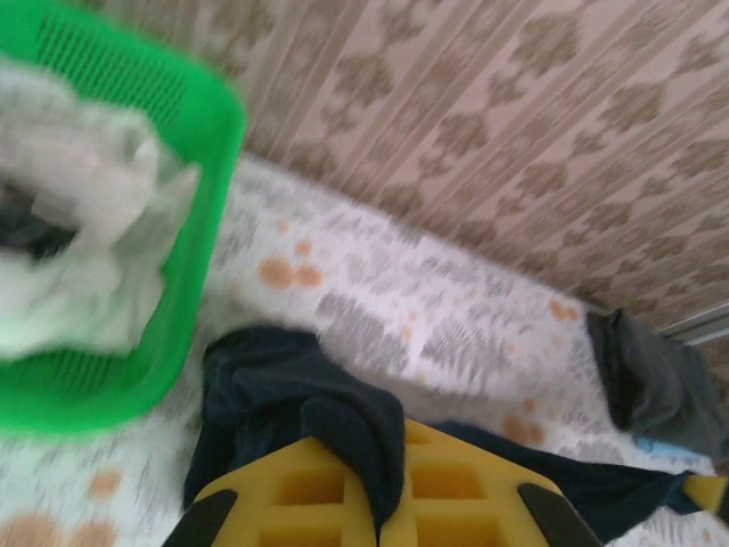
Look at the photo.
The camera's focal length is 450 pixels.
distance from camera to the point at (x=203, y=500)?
Roughly 61 mm
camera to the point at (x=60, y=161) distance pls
Roughly 314 mm
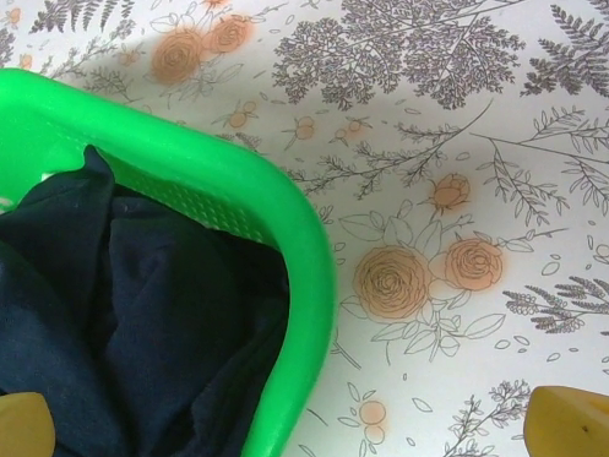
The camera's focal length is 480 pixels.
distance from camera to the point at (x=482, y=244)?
Roughly 240 mm
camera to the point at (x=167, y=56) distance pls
Roughly 339 mm
